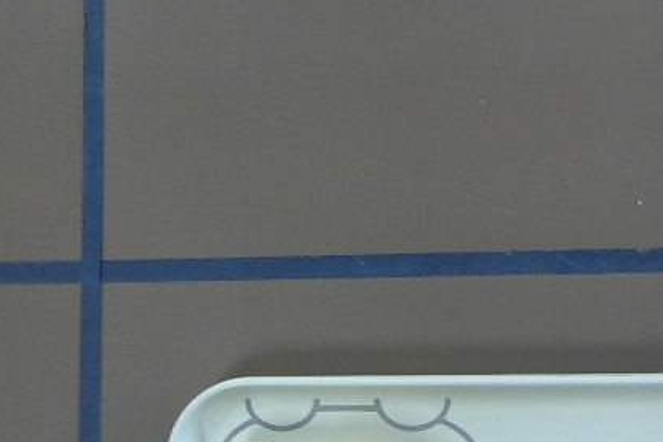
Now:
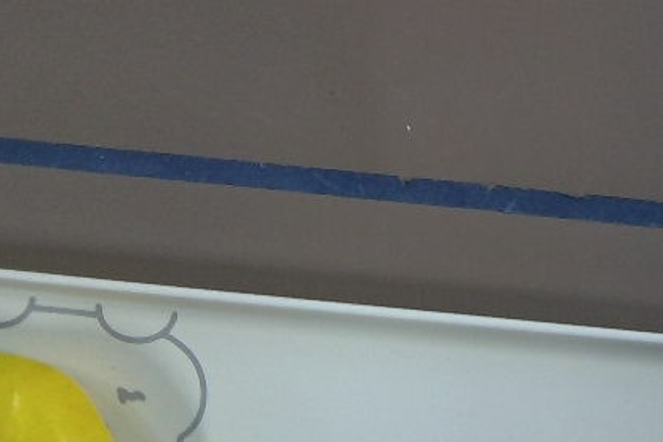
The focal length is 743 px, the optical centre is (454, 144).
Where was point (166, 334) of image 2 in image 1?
[442, 419]
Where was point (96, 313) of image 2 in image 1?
[376, 407]
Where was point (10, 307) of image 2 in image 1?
[297, 410]
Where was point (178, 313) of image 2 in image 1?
[450, 399]
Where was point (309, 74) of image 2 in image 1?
[539, 165]
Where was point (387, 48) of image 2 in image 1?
[608, 132]
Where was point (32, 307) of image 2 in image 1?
[317, 407]
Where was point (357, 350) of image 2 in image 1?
[621, 416]
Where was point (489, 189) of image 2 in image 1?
out of view
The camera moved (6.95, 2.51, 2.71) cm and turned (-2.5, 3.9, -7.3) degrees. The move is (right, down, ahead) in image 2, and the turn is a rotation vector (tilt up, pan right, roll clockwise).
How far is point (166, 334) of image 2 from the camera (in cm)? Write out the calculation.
In image 1: (442, 419)
Lens distortion: small
With the camera's turn undone = (442, 419) rotated by (2.5, -3.9, 7.3) degrees = (359, 377)
Shift in x = 359 - 166 = 193 px
Pixels from centre = 359 - 454 = -95 px
Depth = (focal length * move right - pixels from centre * move ahead) / shift = (743 * 6.95 - (-95) * 2.71) / 193 = (5163.85 - (-257.45)) / 193 = 5421.3 / 193 = 28.1 cm
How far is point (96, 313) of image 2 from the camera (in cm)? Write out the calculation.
In image 1: (376, 407)
Lens distortion: small
With the camera's turn undone = (376, 407) rotated by (2.5, -3.9, 7.3) degrees = (295, 359)
Shift in x = 295 - 96 = 199 px
Pixels from centre = 295 - 454 = -159 px
Depth = (focal length * move right - pixels from centre * move ahead) / shift = (743 * 6.95 - (-159) * 2.71) / 199 = (5163.85 - (-430.89)) / 199 = 5594.74 / 199 = 28.1 cm
